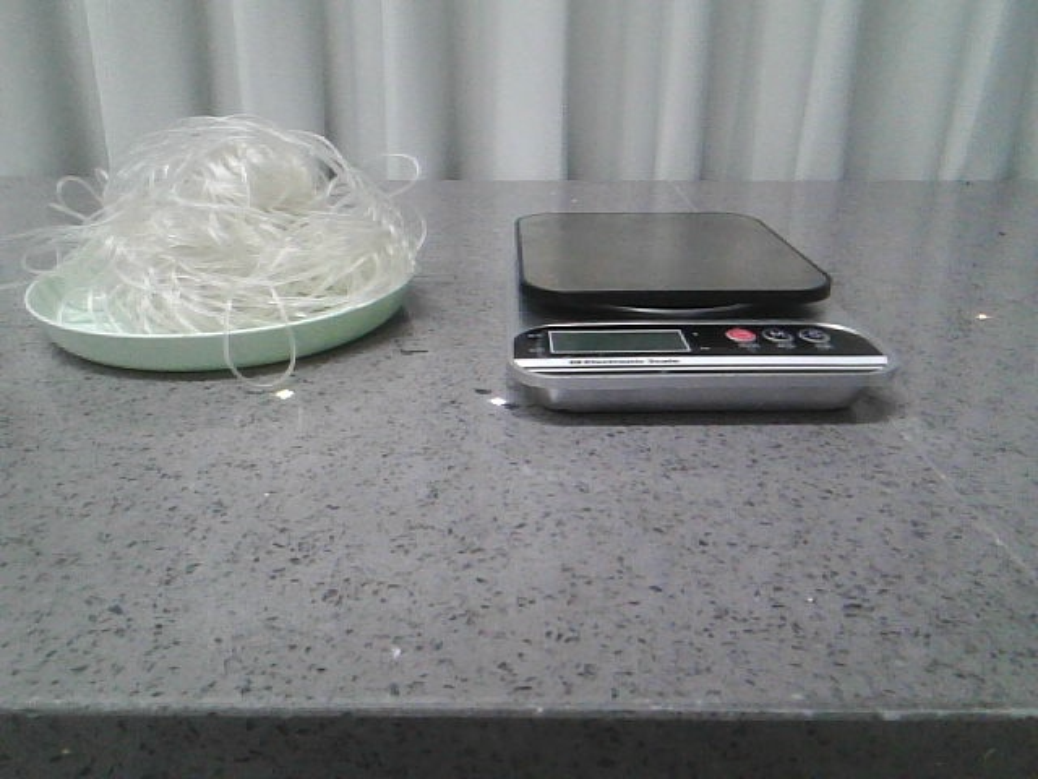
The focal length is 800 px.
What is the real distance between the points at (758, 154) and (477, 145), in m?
0.287
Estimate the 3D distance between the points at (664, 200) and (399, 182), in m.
0.254
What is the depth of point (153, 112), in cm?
74.9
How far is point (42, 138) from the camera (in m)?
0.782
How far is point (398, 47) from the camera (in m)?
0.718
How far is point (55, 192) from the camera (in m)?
0.803
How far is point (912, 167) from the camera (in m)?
0.815
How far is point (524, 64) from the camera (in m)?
0.731
